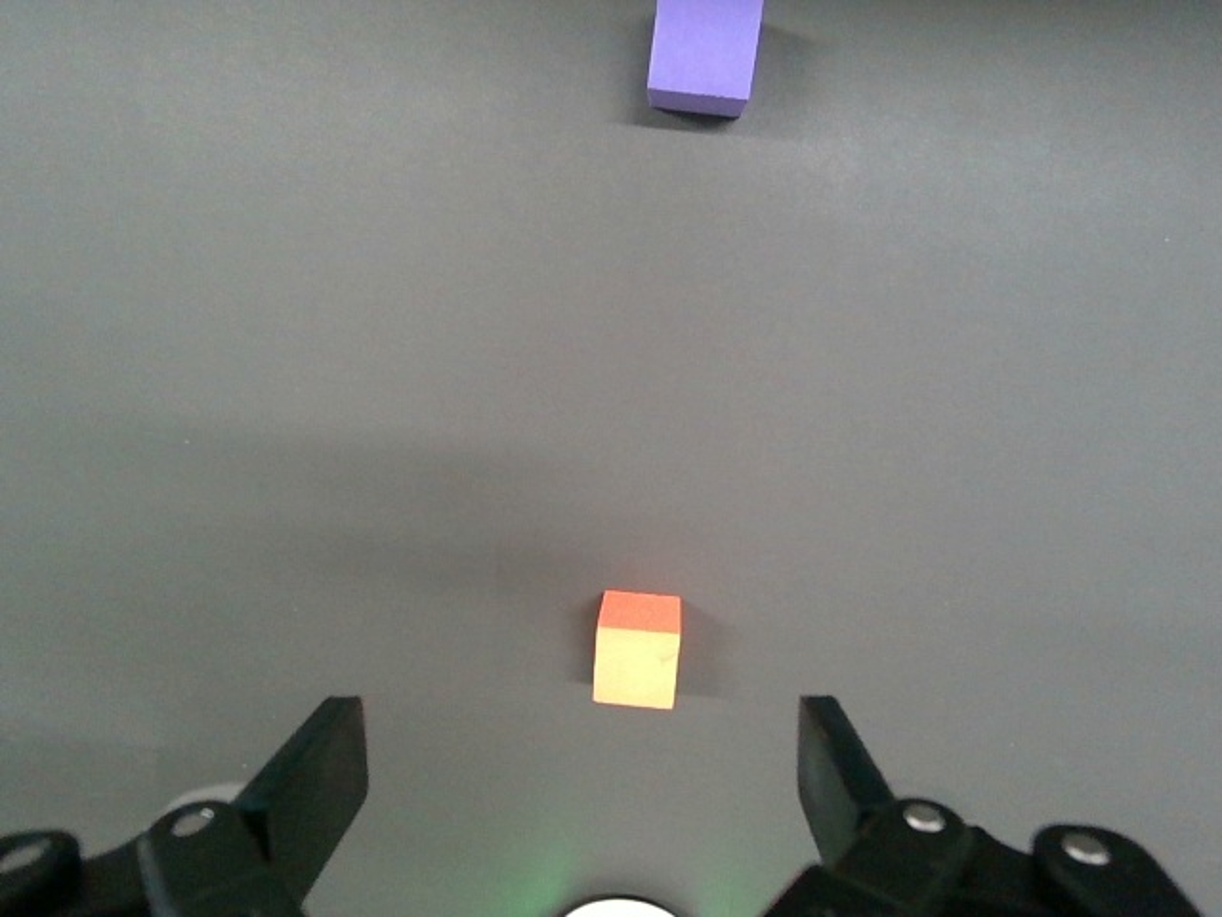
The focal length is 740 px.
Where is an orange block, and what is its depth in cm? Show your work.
Location: (638, 650)
Endpoints: (632, 705), (642, 593)
Apparent size = sqrt((642 - 632)^2 + (705 - 593)^2) = 112 px
Physical size ≈ 8.4 cm
Distance from the camera = focal length * physical size / apparent size = 740 * 8.4 / 112 = 55.5 cm
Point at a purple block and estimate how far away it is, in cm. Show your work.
Location: (707, 54)
Endpoints: (652, 49), (754, 61)
Apparent size = sqrt((754 - 652)^2 + (61 - 49)^2) = 103 px
Physical size ≈ 6.0 cm
Distance from the camera = focal length * physical size / apparent size = 740 * 6.0 / 103 = 43.1 cm
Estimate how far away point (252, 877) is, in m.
0.091
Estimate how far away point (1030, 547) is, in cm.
55.0
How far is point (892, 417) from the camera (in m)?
0.533
